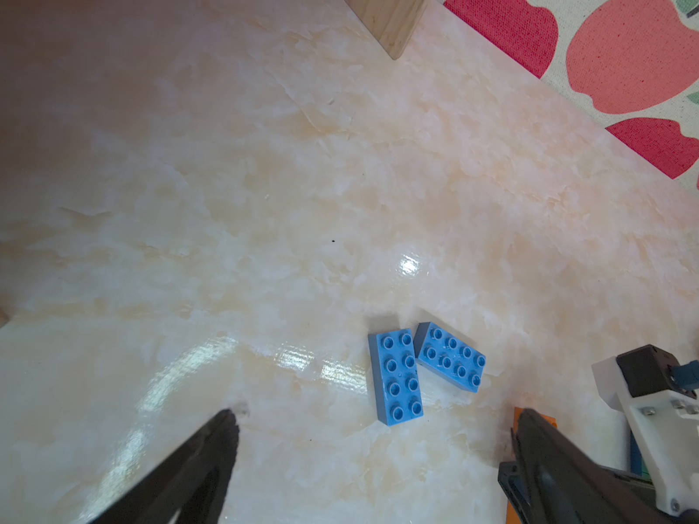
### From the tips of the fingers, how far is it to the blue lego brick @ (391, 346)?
139 mm

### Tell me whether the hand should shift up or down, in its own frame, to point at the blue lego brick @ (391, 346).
down

